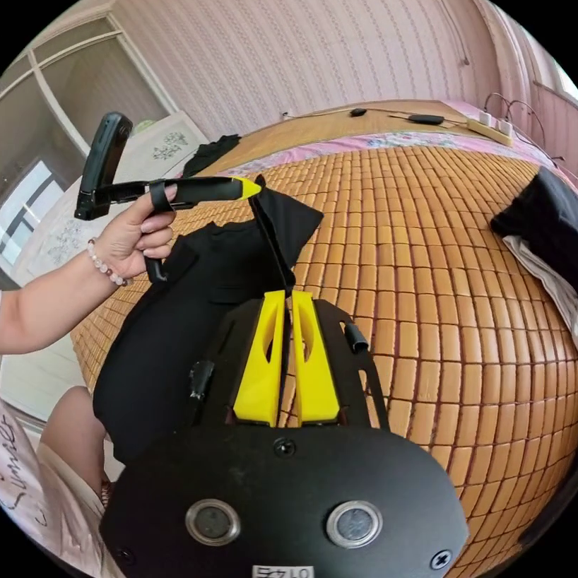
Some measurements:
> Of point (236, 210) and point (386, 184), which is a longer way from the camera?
point (236, 210)
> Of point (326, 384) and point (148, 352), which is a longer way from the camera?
point (148, 352)
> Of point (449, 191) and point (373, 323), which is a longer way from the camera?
point (449, 191)
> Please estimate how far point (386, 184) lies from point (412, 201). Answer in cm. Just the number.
6.7
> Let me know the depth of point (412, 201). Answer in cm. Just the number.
25.7
